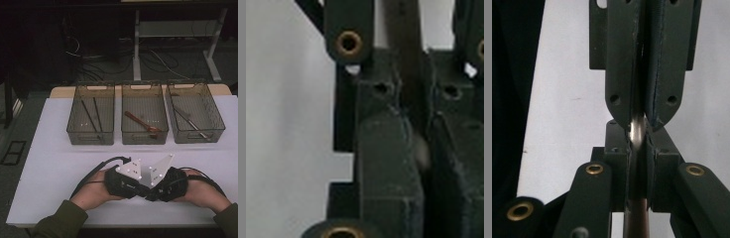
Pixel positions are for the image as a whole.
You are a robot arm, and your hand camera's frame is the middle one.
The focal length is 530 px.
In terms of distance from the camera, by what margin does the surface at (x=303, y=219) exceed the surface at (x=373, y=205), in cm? 8.1
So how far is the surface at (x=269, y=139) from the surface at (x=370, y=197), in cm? 9.7
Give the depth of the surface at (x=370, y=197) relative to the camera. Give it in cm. 7.4
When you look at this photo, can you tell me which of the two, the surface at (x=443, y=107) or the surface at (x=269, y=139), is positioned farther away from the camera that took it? surface at (x=269, y=139)
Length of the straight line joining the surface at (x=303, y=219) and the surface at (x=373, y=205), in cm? 8.5
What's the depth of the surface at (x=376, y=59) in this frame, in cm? 11.0
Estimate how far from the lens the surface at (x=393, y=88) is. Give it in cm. 10.6
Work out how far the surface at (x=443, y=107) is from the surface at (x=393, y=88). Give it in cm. 1.1
